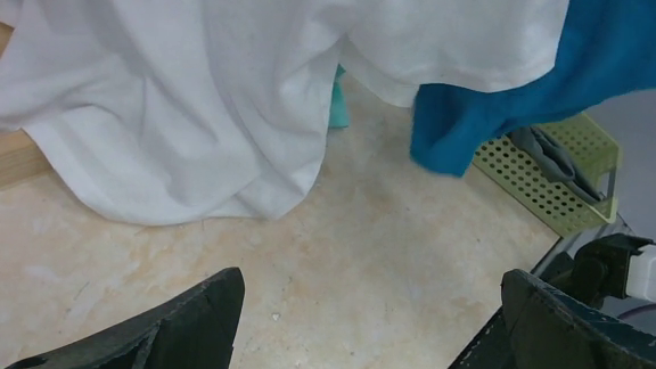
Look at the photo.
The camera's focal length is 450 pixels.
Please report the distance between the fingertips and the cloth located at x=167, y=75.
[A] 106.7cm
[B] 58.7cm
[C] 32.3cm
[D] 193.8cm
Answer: C
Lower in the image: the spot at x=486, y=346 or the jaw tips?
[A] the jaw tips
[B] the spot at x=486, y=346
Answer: B
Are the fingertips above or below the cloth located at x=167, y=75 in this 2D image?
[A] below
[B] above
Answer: A
